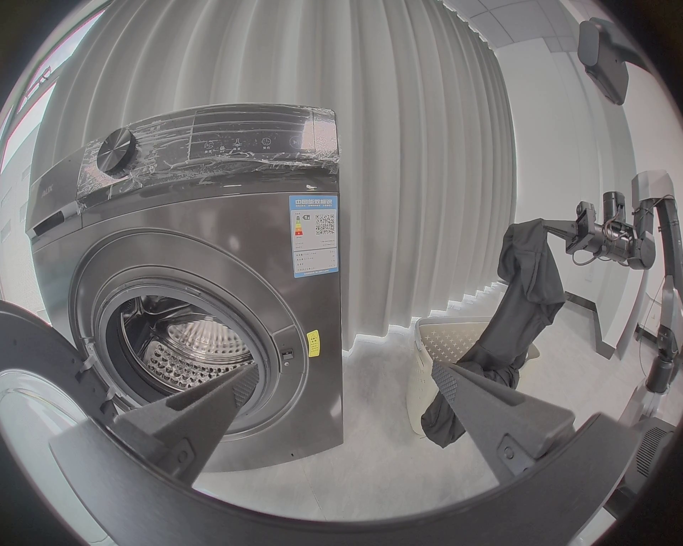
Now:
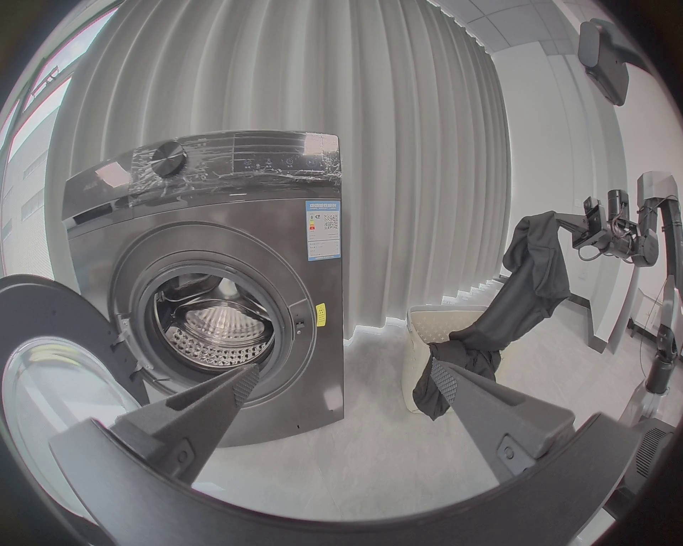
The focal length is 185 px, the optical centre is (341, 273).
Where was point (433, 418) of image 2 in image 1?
[443, 446]
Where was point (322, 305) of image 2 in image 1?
[315, 332]
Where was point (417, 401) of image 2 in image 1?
[426, 428]
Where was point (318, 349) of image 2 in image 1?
[312, 377]
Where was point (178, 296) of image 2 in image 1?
[157, 308]
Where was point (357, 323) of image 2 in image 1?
[358, 332]
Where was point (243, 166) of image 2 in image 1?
[202, 151]
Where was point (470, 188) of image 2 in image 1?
[477, 186]
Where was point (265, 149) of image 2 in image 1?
[234, 126]
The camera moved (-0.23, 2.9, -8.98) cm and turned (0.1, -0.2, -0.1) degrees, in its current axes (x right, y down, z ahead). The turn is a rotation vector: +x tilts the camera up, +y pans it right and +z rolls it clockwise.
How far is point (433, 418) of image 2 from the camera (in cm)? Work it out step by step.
Same point in image 1: (443, 446)
Lens distortion: too large to triangulate
Estimated depth ≈ 41.7 cm
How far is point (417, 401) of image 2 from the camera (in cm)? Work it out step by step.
Same point in image 1: (426, 428)
Lens distortion: too large to triangulate
Estimated depth ≈ 45.4 cm
